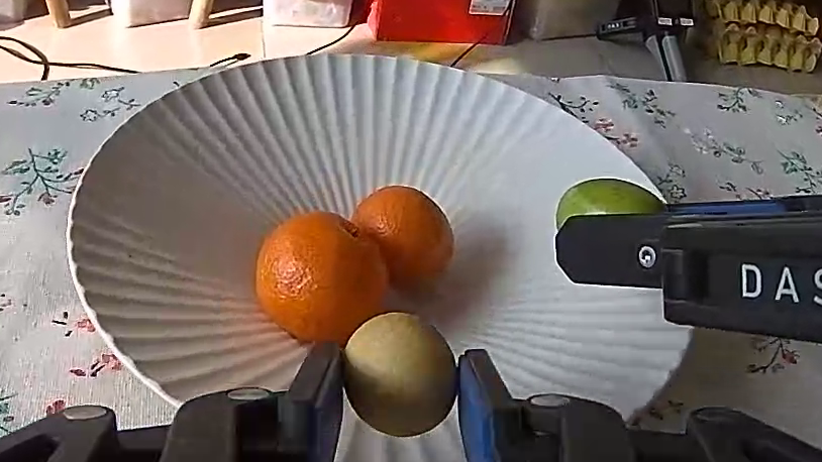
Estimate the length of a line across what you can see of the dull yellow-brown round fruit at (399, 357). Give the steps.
Actual size ≈ 2.4 cm
Opposite edges: (399, 312), (399, 437)
Size in the image = 437 − 312 = 125 px
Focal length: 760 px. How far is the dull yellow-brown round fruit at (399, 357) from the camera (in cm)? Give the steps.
Distance from the camera = focal length × actual size ÷ size in the image = 760 × 2.4 ÷ 125 = 14.6 cm
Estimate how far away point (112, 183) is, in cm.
24.0
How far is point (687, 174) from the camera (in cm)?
35.4
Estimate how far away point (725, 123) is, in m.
0.408
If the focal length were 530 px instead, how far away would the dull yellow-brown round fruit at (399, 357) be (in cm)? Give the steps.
Distance from the camera = focal length × actual size ÷ size in the image = 530 × 2.4 ÷ 125 = 10.2 cm
